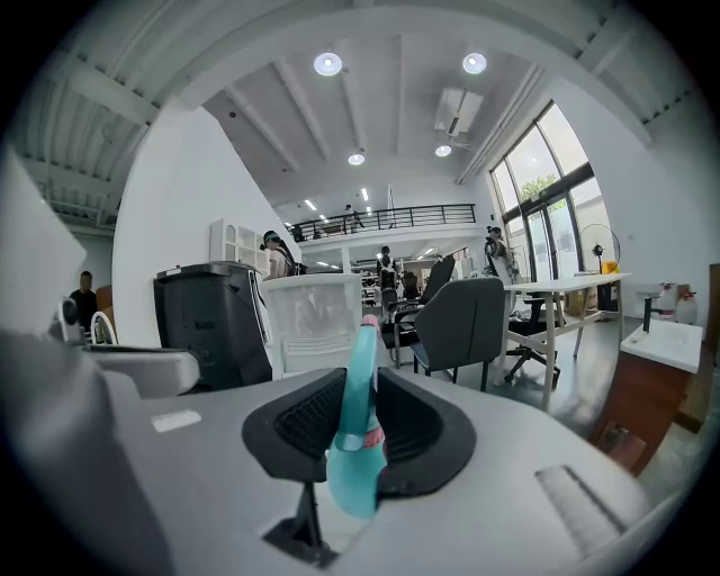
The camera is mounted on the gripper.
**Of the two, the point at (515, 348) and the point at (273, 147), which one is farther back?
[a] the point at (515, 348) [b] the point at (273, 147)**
[b]

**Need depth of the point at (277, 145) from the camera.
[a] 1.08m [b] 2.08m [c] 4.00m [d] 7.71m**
[c]

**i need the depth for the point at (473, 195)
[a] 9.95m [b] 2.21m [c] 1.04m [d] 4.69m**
[d]

